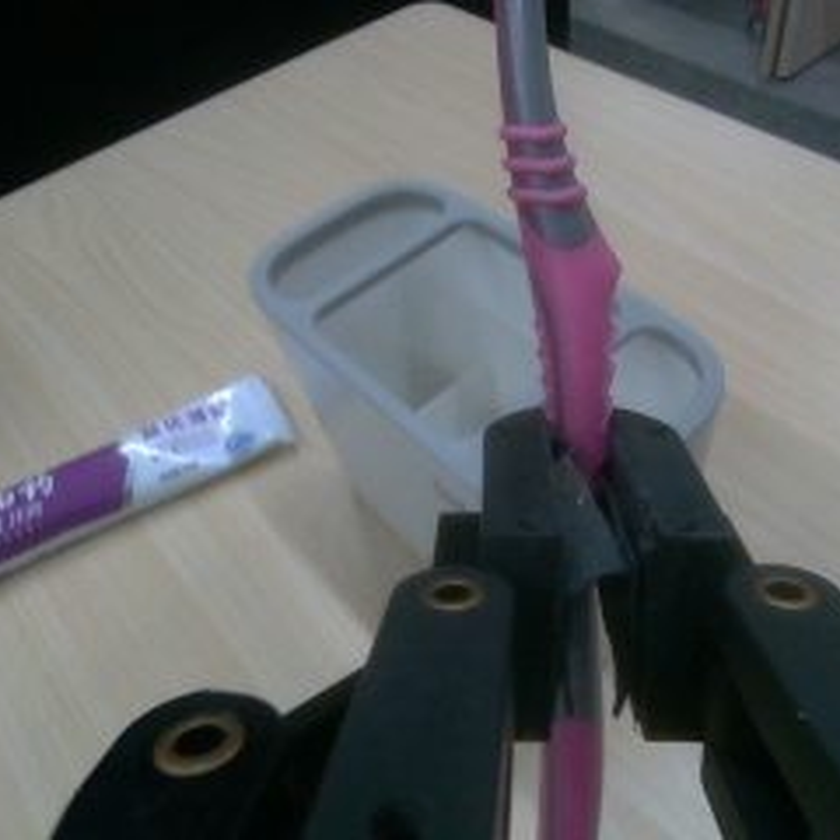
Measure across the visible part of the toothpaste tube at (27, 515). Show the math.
True span ≈ 2.8 cm
Opposite edges: (15, 487), (44, 551)
Span in pixels = √((44 - 15)² + (551 - 487)²) = 70 px
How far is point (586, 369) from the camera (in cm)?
9.3
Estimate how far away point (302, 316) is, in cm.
22.9
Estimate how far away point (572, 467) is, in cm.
9.6
